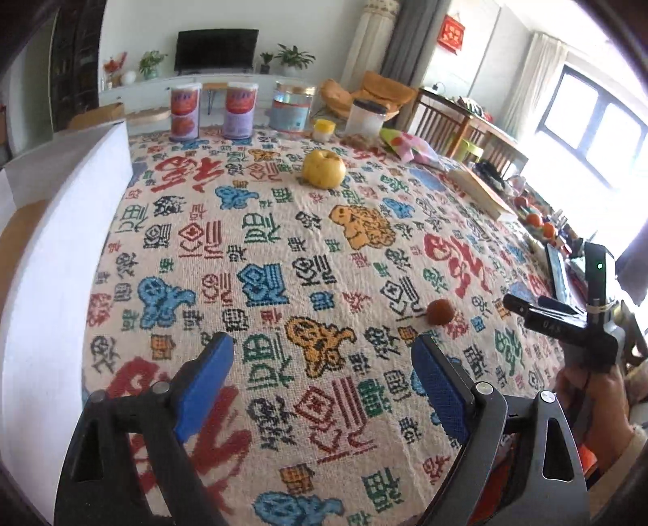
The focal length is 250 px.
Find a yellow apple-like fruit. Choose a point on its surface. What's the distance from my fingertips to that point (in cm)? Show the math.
Where the fingertips would meet: pixel (320, 332), depth ≈ 13.1 cm
Yellow apple-like fruit: pixel (325, 170), depth ≈ 34.5 cm
Ahead = object depth - fingertip depth = 34.5 - 13.1 = 21.4 cm
Right of the fingertips ≈ 0.6 cm
Down from the fingertips ≈ -17.6 cm
Distance = √(ahead² + right² + down²) = √(21.4² + 0.6² + (-17.6)²) = 27.7 cm
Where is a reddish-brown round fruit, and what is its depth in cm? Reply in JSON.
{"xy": [440, 311], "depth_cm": 23.5}
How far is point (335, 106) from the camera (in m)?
1.677
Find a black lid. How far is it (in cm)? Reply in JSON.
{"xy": [372, 107], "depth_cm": 46.5}
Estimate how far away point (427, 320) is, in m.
0.251
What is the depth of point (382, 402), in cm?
18.2
